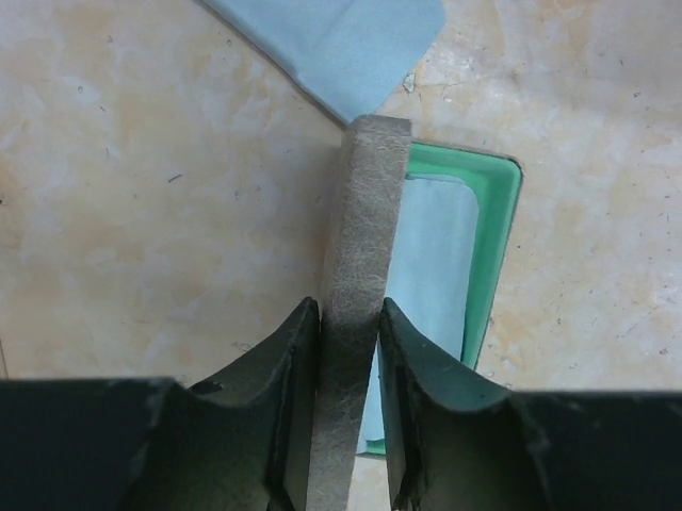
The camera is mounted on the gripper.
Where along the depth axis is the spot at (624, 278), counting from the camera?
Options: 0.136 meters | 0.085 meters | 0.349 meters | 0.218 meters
0.218 meters
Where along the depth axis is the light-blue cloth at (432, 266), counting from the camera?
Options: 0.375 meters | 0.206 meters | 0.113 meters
0.206 meters
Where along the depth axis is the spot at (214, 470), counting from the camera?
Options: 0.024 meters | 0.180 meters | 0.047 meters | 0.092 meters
0.047 meters
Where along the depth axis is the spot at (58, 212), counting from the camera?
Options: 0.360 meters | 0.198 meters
0.198 meters
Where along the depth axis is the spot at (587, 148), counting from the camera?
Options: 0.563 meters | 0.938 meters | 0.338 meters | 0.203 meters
0.203 meters
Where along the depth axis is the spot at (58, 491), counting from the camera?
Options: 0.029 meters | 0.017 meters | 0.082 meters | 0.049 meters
0.029 meters
